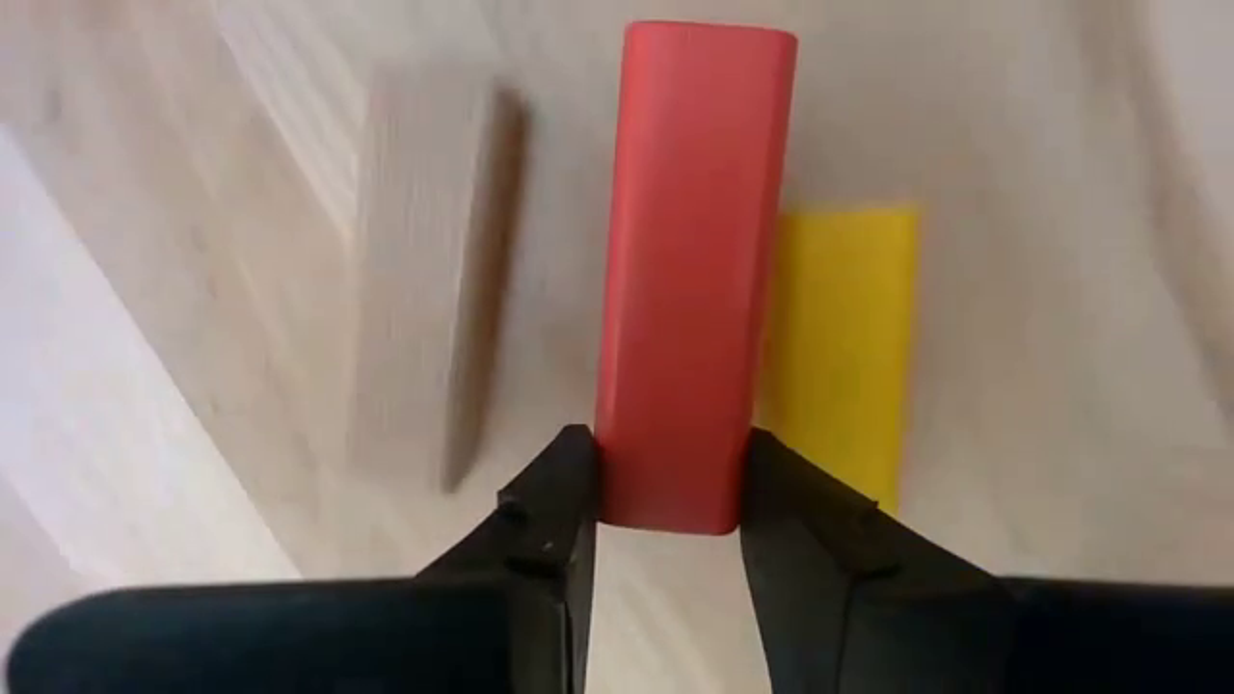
If you cropped inward from the left edge of this photo, which would be cut off first, the tan block seen at <417, 290> or the red block seen at <697, 251>? The tan block
To guard the red block seen at <697, 251> against a sideways collision with the tan block seen at <417, 290>, on which side of the red block seen at <697, 251> should a bumper go, left or right? Left
If a function returns true when its first argument is farther from the camera, does `check(the red block seen at <697, 251>, the tan block seen at <417, 290>)` return true? No
